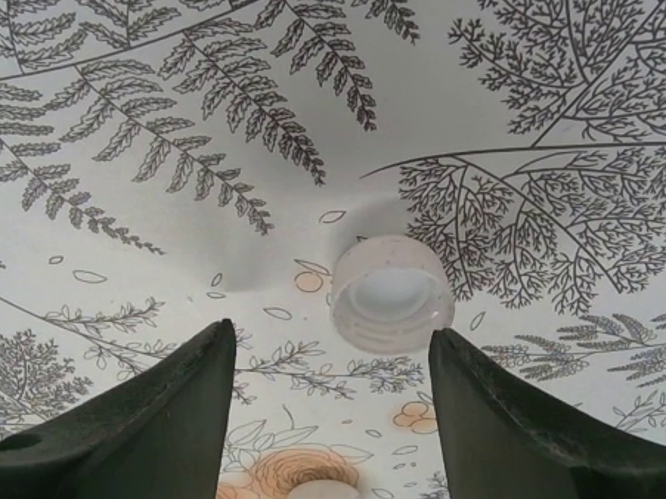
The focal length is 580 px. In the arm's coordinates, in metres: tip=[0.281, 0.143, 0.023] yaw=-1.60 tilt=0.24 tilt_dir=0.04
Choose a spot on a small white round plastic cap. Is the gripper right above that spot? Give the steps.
Small white round plastic cap: pixel (392, 297)
Spot straight below the gripper: (331, 325)
Error right in the picture ≈ 0.016 m
Error up in the picture ≈ 0.007 m
Picture right, in the arm's axes = (cos(yaw), sin(yaw)) = (cos(-1.60), sin(-1.60)) = (-0.029, -1.000)
Picture up, in the arm's axes = (-sin(yaw), cos(yaw)) = (1.000, -0.029)
Move = error right × picture right + error up × picture up = 0.016 × (-0.029, -1.000) + 0.007 × (1.000, -0.029) = (0.007, -0.016) m
Goal = tip + move = (0.281, 0.143) + (0.007, -0.016) = (0.288, 0.127) m
Distance to move = √(0.007² + (-0.016)²) = 0.017 m
Lined up (within 0.02 m)? 0.017 < 0.02, so yes
